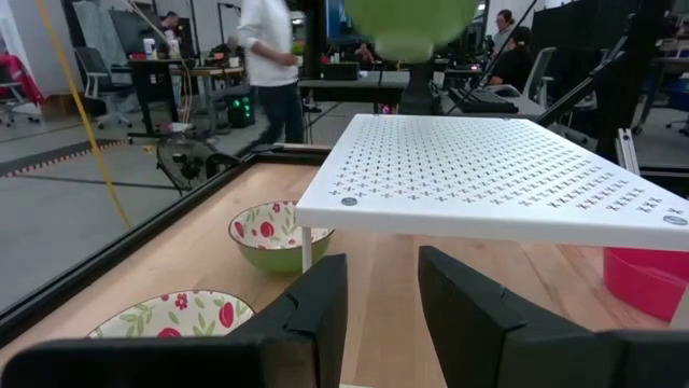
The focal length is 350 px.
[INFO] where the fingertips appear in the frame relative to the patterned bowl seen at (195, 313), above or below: above
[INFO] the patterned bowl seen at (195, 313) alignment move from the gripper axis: left 13.3 centimeters; down 12.8 centimeters
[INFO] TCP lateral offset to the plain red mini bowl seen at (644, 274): right 27.3 centimeters
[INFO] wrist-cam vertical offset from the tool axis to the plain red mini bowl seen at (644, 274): down 12.5 centimeters
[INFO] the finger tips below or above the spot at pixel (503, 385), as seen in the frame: above
